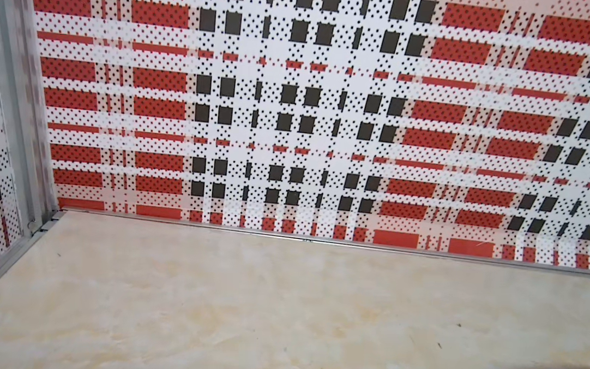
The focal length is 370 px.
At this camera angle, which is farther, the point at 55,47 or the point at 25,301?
the point at 55,47

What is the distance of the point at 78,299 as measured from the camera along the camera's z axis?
32.4 cm

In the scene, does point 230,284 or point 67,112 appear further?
point 67,112

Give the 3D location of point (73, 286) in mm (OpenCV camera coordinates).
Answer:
(-233, 100, 341)

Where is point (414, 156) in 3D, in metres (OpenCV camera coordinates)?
(0.155, -0.030, 0.549)

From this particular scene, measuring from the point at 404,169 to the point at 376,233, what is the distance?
9.6 cm

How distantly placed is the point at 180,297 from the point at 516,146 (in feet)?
1.563

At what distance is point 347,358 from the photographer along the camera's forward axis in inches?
12.84

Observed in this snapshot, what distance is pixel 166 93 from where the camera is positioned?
476 mm

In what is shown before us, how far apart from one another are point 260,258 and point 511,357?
268 mm

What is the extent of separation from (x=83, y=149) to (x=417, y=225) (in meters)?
0.499

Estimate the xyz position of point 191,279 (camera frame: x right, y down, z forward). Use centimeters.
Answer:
(-11.7, 10.0, 39.1)

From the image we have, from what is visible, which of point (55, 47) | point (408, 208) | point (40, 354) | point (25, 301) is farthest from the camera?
point (408, 208)

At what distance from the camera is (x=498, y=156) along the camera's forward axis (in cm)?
56.2

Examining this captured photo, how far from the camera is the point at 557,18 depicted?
51.2cm

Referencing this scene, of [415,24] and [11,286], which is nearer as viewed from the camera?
[11,286]

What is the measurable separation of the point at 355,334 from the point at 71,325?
269 mm

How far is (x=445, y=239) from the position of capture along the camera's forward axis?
595 mm

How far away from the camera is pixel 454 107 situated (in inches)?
21.05

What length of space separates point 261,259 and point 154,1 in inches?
12.60

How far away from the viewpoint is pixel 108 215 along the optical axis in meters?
0.480

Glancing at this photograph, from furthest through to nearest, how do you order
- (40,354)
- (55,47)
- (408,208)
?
(408,208) > (55,47) > (40,354)

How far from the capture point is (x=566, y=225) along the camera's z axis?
60.4cm
